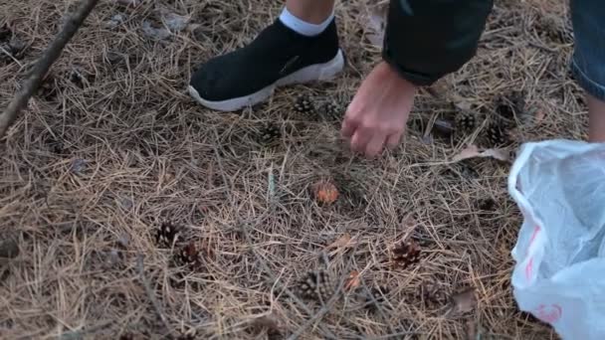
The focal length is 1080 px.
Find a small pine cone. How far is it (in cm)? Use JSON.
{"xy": [315, 286], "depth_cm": 149.9}
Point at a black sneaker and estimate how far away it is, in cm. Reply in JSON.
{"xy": [267, 67], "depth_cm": 170.7}
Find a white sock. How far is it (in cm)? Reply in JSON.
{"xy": [303, 24], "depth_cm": 169.6}
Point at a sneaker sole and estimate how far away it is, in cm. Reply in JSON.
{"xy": [267, 91], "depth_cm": 173.5}
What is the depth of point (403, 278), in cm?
154.7
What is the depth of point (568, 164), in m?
1.567
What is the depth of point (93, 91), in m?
1.694
